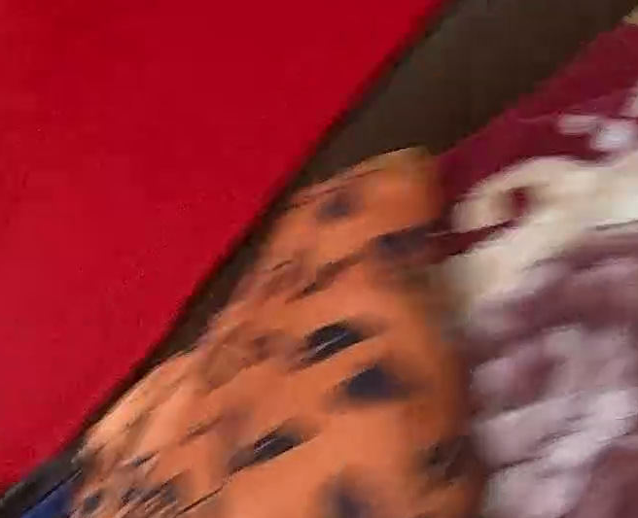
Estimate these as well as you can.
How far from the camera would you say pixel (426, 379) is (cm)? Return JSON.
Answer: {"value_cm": 19.0}
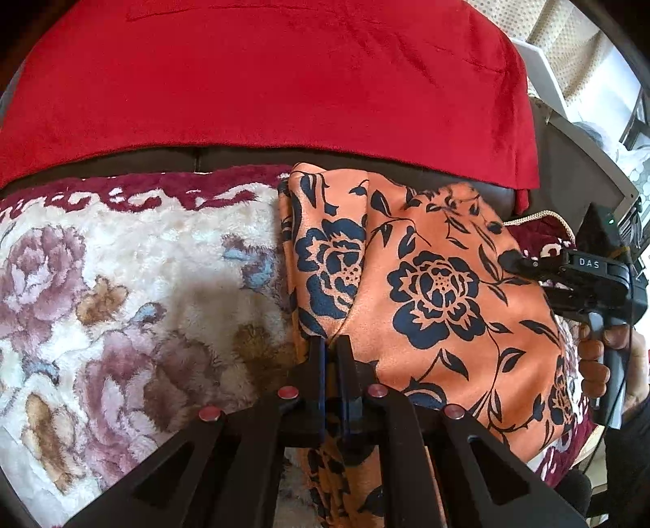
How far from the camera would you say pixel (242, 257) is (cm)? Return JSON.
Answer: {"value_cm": 17.8}
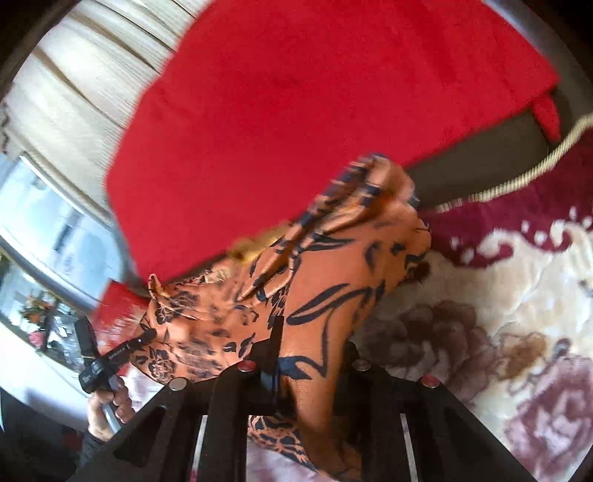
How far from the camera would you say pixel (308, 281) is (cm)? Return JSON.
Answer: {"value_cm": 9.7}
